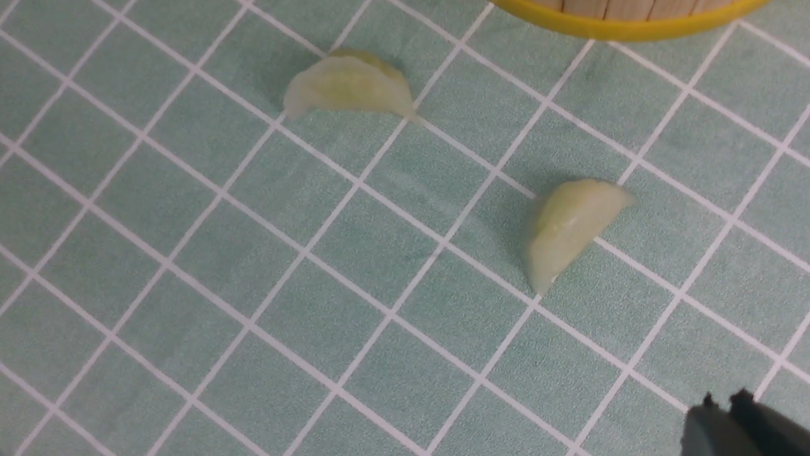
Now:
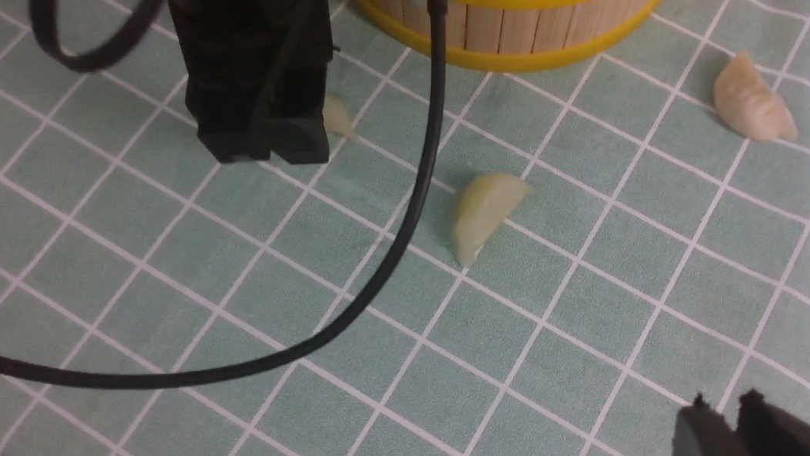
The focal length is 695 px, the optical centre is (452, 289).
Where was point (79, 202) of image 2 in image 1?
[100, 183]
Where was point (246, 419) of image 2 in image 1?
[275, 455]
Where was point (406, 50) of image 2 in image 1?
[489, 6]
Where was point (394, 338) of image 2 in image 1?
[448, 375]
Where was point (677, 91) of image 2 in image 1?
out of view
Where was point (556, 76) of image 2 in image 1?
[676, 49]
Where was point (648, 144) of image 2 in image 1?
[788, 146]
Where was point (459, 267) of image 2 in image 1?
[531, 292]
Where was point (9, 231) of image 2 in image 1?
[25, 212]
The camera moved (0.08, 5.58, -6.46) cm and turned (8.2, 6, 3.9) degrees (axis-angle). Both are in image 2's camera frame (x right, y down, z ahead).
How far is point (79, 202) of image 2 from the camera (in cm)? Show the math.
Same point in image 1: (100, 183)
Lens distortion: small
With the camera's turn undone = (100, 183) rotated by (-8.2, -6, -3.9) degrees = (4, 308)
Parallax in y = 308 − 202 = 106 px
Pixels from centre = 308 − 289 = 19 px
Depth = (focal length × move down − pixels from centre × move ahead) ÷ parallax = (695 × 5.58 − 19 × (-6.46)) ÷ 106 = (3878.1 − (-122.74)) ÷ 106 = 4000.84 ÷ 106 = 37.7 cm
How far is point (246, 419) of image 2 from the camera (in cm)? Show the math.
Same point in image 1: (275, 455)
Lens distortion: small
With the camera's turn undone = (275, 455) rotated by (-8.2, -6, -3.9) degrees = (201, 588)
Parallax in y = 588 − 419 = 169 px
Pixels from centre = 588 − 289 = 299 px
Depth = (focal length × move down − pixels from centre × move ahead) ÷ parallax = (695 × 5.58 − 299 × (-6.46)) ÷ 169 = (3878.1 − (-1931.54)) ÷ 169 = 5809.64 ÷ 169 = 34.4 cm
